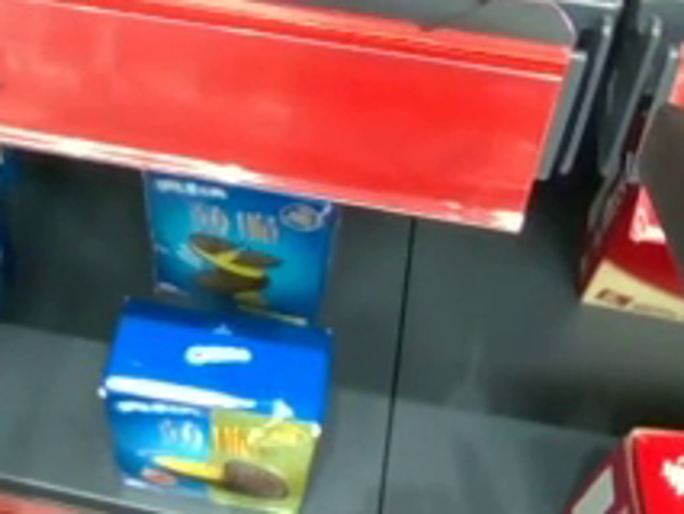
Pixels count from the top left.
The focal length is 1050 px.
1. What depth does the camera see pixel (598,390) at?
633 millimeters.
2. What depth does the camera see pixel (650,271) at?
629 millimeters.
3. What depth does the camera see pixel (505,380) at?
631 millimeters.
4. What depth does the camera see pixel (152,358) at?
481 millimeters.
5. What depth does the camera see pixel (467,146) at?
217 millimeters.
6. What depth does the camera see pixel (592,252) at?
647 millimeters.
